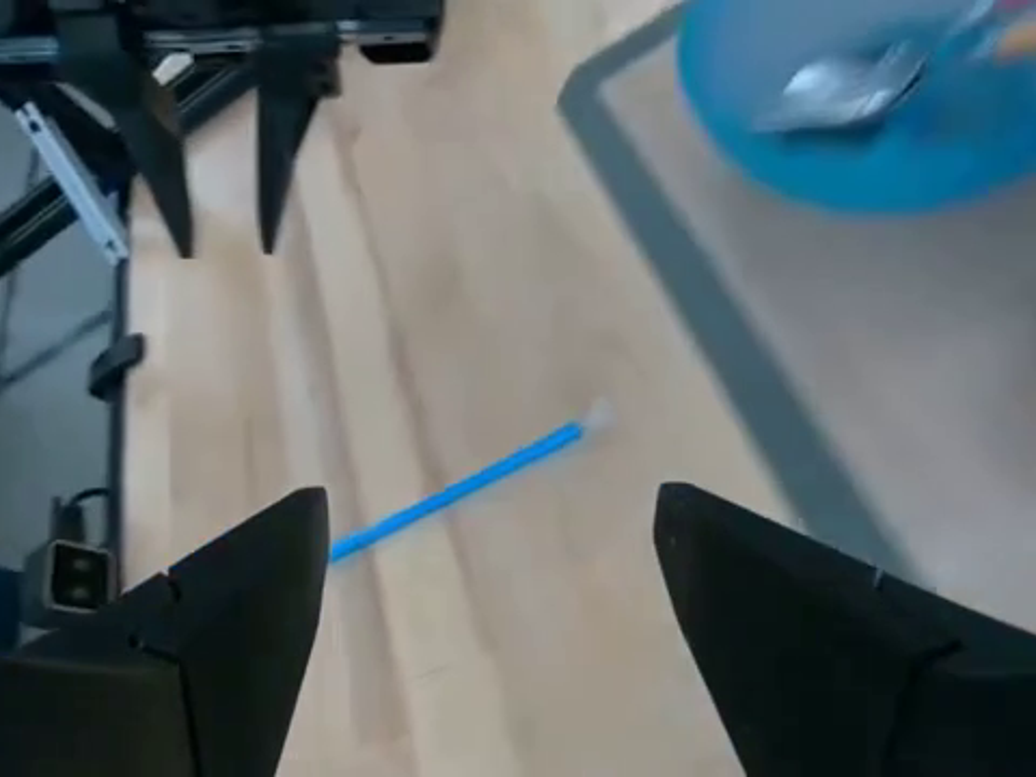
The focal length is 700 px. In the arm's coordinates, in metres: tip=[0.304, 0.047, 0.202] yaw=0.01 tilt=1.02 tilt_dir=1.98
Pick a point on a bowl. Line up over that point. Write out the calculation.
Bowl: at (894, 173)
Going straight down, the gripper lands at: (741, 683)
Gap right in the picture ~ 0.102 m
Gap up in the picture ~ 0.167 m
Picture right, in the arm's axes = (cos(yaw), sin(yaw)) = (cos(0.01), sin(0.01)) = (1.000, 0.010)
Picture up, in the arm's axes = (-sin(yaw), cos(yaw)) = (-0.010, 1.000)
Move = gap right * picture right + gap up * picture up = 0.102 * (1.000, 0.010) + 0.167 * (-0.010, 1.000) = (0.100, 0.168) m
Target = tip + move = (0.304, 0.047) + (0.100, 0.168) = (0.404, 0.215) m
Distance to move = sqrt(0.100**2 + 0.168**2) = 0.196 m
Lined up before the move (within 0.02 m)? 0.196 >= 0.02, so no
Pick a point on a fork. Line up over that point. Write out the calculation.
Fork: at (834, 87)
Going straight down, the gripper lands at: (741, 683)
Gap right in the picture ~ 0.102 m
Gap up in the picture ~ 0.250 m
Picture right, in the arm's axes = (cos(yaw), sin(yaw)) = (cos(0.01), sin(0.01)) = (1.000, 0.010)
Picture up, in the arm's axes = (-sin(yaw), cos(yaw)) = (-0.010, 1.000)
Move = gap right * picture right + gap up * picture up = 0.102 * (1.000, 0.010) + 0.250 * (-0.010, 1.000) = (0.099, 0.251) m
Target = tip + move = (0.304, 0.047) + (0.099, 0.251) = (0.403, 0.298) m
Distance to move = sqrt(0.099**2 + 0.251**2) = 0.270 m
Lined up before the move (within 0.02 m)? 0.270 >= 0.02, so no
